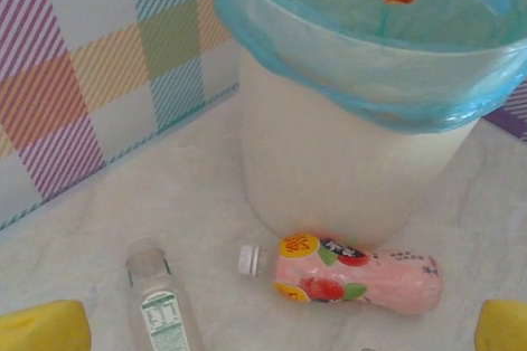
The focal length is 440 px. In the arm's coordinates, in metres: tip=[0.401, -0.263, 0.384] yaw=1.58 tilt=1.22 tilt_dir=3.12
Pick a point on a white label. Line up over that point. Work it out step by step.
White label: pixel (159, 310)
Going straight down, the gripper lands: below the image
Offset right in the image ≈ -0.085 m
Offset up in the image ≈ 0.134 m
Image right, in the arm's axes = (cos(yaw), sin(yaw)) = (cos(1.58), sin(1.58)) = (-0.009, 1.000)
Image up, in the arm's axes = (-sin(yaw), cos(yaw)) = (-1.000, -0.009)
Move = offset right · image right + offset up · image up = -0.085 · (-0.009, 1.000) + 0.134 · (-1.000, -0.009) = (-0.133, -0.086) m
Goal = tip + move = (0.401, -0.263) + (-0.133, -0.086) = (0.268, -0.349) m
Distance to move = √((-0.133)² + (-0.086)²) = 0.158 m
Already lined up (within 0.02 m)? 0.158 ≥ 0.02, so no
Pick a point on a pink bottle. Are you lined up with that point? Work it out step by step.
Pink bottle: pixel (316, 268)
Going straight down, the gripper lands: below the image
Offset right in the image ≈ 0.059 m
Offset up in the image ≈ 0.179 m
Image right, in the arm's axes = (cos(yaw), sin(yaw)) = (cos(1.58), sin(1.58)) = (-0.009, 1.000)
Image up, in the arm's axes = (-sin(yaw), cos(yaw)) = (-1.000, -0.009)
Move = offset right · image right + offset up · image up = 0.059 · (-0.009, 1.000) + 0.179 · (-1.000, -0.009) = (-0.180, 0.057) m
Goal = tip + move = (0.401, -0.263) + (-0.180, 0.057) = (0.221, -0.206) m
Distance to move = √((-0.180)² + 0.057²) = 0.189 m
Lined up (within 0.02 m)? 0.189 ≥ 0.02, so no
